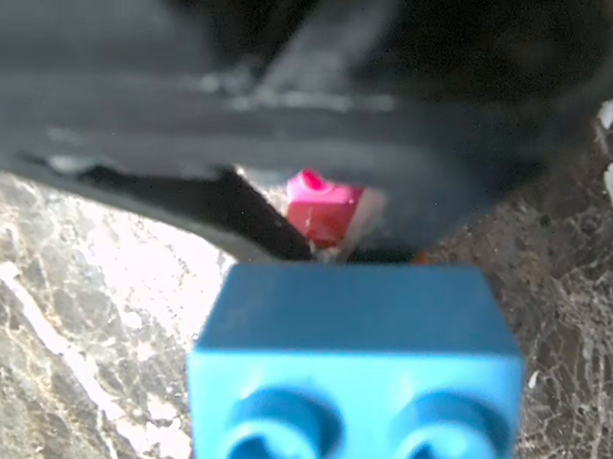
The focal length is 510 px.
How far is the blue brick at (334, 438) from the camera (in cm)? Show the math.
True span ≈ 3.3 cm
Edge pixels: (193, 438), (516, 438)
Span in pixels = 516 - 193 = 323 px
Depth = focal length * true span / span in pixels = 510 * 3.3 / 323 = 5.2 cm
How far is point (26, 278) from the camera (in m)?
0.154
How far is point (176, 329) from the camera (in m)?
0.158
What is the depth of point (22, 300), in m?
0.156
